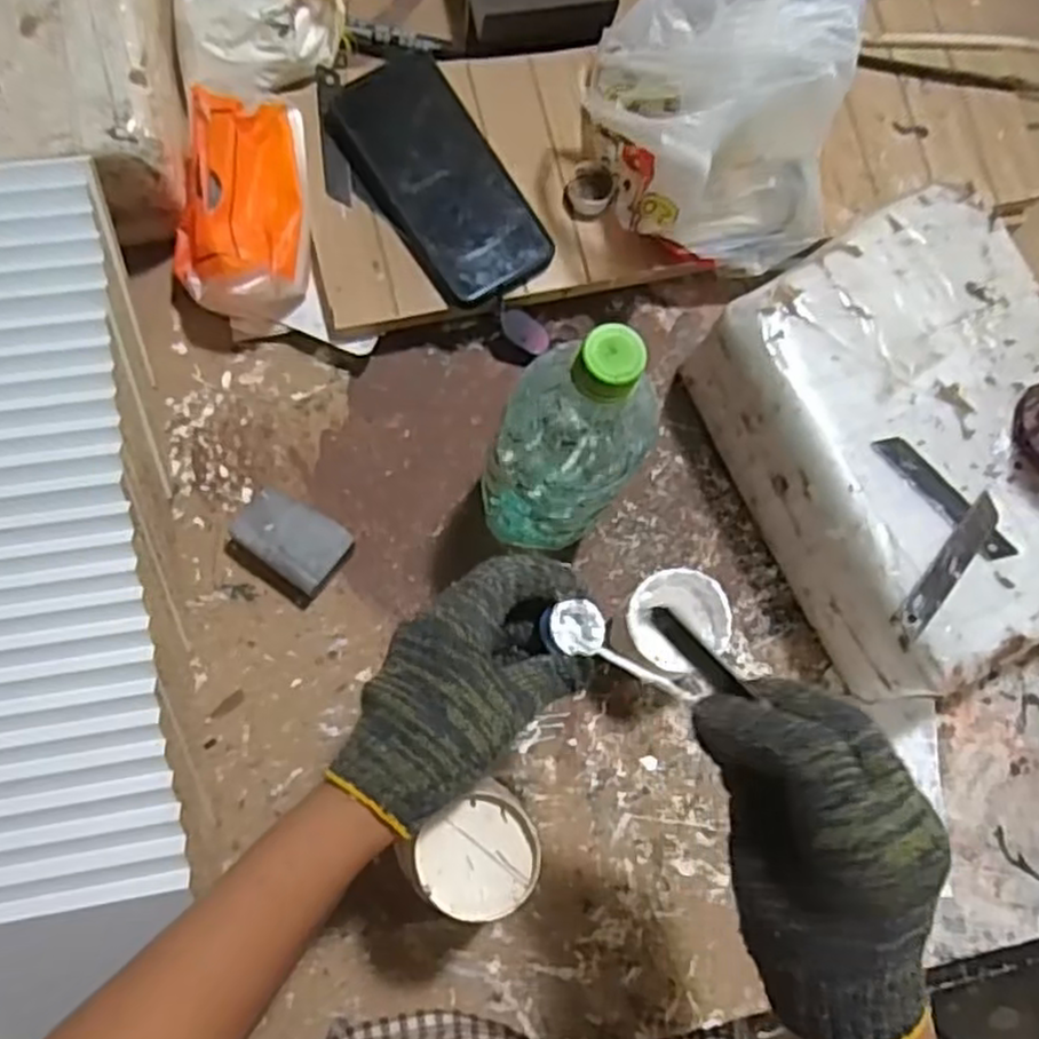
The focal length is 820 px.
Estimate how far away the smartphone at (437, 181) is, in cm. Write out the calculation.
Edge pixels: (365, 74), (508, 294)
Real size parallel to the image plane ~ 17.7 cm
Apparent size = sqrt((508 - 365)**2 + (294 - 74)**2) = 262 px
Distance = focal length * real size / apparent size = 820 * 17.7 / 262 = 55.4 cm
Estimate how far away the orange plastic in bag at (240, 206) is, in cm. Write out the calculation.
Edge pixels: (256, 102), (235, 319)
Real size parallel to the image plane ~ 14.5 cm
Apparent size = sqrt((256 - 235)**2 + (319 - 102)**2) = 218 px
Distance = focal length * real size / apparent size = 820 * 14.5 / 218 = 54.5 cm
